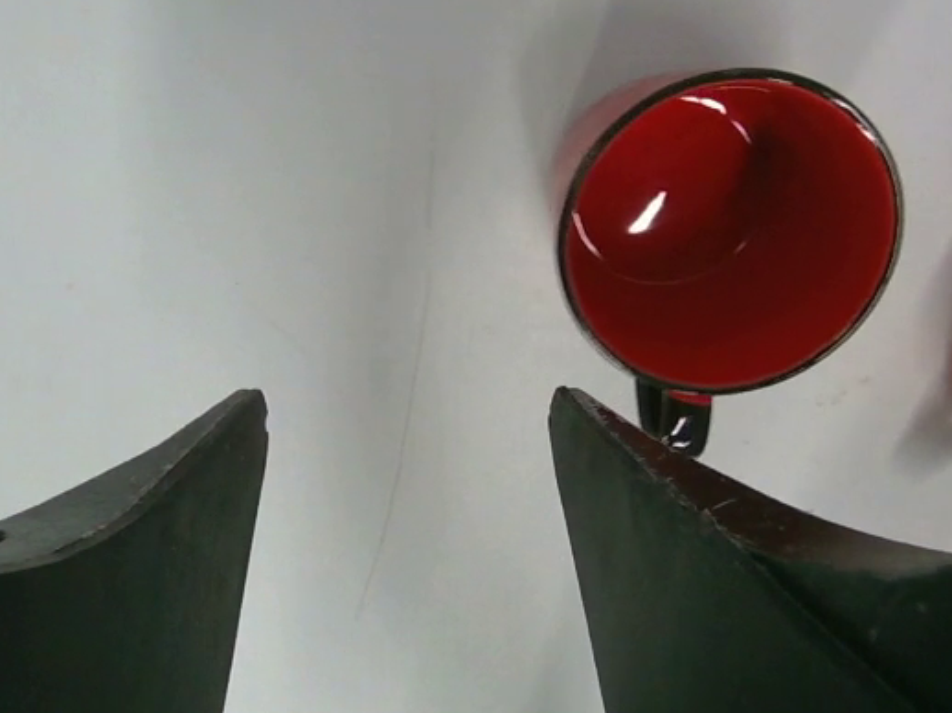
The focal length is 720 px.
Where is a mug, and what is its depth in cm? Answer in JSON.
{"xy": [728, 236], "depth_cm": 26.3}
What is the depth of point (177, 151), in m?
0.286
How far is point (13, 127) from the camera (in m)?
0.291
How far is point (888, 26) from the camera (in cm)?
24.2
